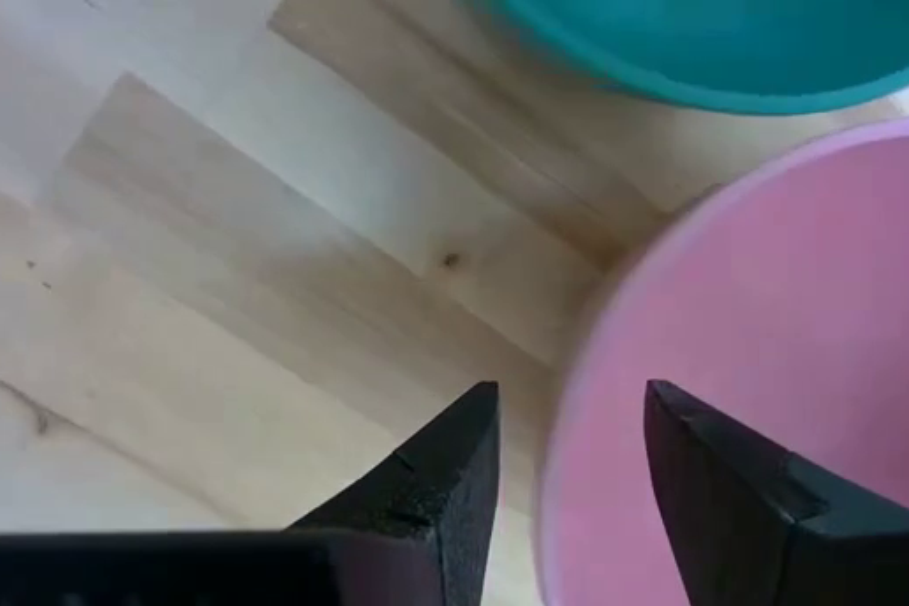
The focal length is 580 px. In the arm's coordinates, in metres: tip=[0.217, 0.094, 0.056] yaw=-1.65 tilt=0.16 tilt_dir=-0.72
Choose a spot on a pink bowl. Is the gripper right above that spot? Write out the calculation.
Pink bowl: pixel (860, 300)
Where the gripper would land: (545, 331)
Error right in the image: about 0.094 m
Error up in the image: about 0.009 m
Image right, in the arm's axes = (cos(yaw), sin(yaw)) = (cos(-1.65), sin(-1.65)) = (-0.079, -0.997)
Image up, in the arm's axes = (-sin(yaw), cos(yaw)) = (0.997, -0.079)
Move = error right * image right + error up * image up = 0.094 * (-0.079, -0.997) + 0.009 * (0.997, -0.079) = (0.002, -0.094) m
Target = tip + move = (0.217, 0.094) + (0.002, -0.094) = (0.219, 0.000) m
Distance to move = sqrt(0.002^2 + (-0.094)^2) = 0.094 m
Lined up (within 0.02 m)? 0.094 >= 0.02, so no
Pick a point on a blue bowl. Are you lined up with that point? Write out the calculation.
Blue bowl: pixel (731, 55)
Where the gripper would land: (545, 331)
Error right in the image: about 0.048 m
Error up in the image: about 0.076 m
Image right, in the arm's axes = (cos(yaw), sin(yaw)) = (cos(-1.65), sin(-1.65)) = (-0.079, -0.997)
Image up, in the arm's axes = (-sin(yaw), cos(yaw)) = (0.997, -0.079)
Move = error right * image right + error up * image up = 0.048 * (-0.079, -0.997) + 0.076 * (0.997, -0.079) = (0.072, -0.054) m
Target = tip + move = (0.217, 0.094) + (0.072, -0.054) = (0.289, 0.040) m
Distance to move = sqrt(0.072^2 + (-0.054)^2) = 0.090 m
Lined up (within 0.02 m)? 0.090 >= 0.02, so no
